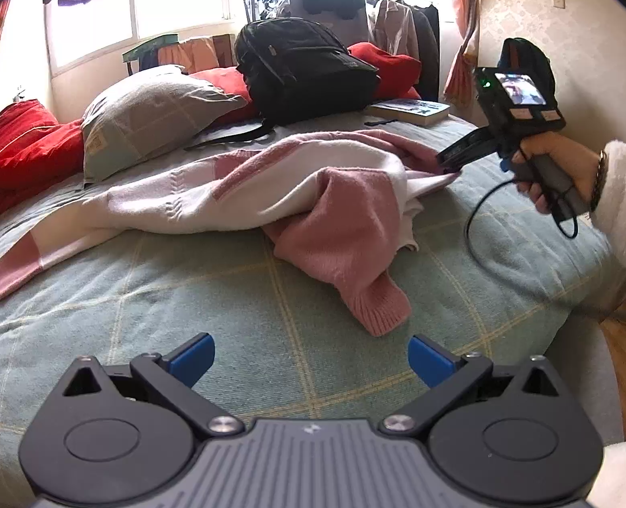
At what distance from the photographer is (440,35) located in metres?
1.713

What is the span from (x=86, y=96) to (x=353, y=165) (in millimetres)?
2622

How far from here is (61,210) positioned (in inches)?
13.42

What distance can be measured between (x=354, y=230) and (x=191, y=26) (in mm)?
2563

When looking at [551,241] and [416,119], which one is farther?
[416,119]

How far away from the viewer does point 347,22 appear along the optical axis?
1573 mm

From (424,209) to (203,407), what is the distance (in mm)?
349

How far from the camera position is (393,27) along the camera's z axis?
1.580 metres

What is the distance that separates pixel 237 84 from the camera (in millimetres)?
840

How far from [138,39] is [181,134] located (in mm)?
2041

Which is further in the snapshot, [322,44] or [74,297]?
[322,44]

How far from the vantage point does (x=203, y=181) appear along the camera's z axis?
1.316ft

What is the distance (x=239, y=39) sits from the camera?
2.298ft

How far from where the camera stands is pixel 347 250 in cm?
22.7

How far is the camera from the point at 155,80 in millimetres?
675

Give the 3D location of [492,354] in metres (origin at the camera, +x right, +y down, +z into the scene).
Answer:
(0.155, 0.085, 0.214)

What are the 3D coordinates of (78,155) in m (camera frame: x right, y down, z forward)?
(-0.678, -0.295, 0.633)

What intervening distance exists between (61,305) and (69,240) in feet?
0.453

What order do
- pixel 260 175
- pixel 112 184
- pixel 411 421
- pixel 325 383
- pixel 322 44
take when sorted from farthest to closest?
pixel 322 44
pixel 112 184
pixel 260 175
pixel 325 383
pixel 411 421

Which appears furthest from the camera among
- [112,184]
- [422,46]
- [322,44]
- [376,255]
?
[422,46]

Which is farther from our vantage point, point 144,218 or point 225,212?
point 144,218

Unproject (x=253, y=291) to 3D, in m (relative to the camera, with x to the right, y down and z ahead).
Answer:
(-0.052, 0.033, 0.259)

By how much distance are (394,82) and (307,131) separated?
0.537 meters
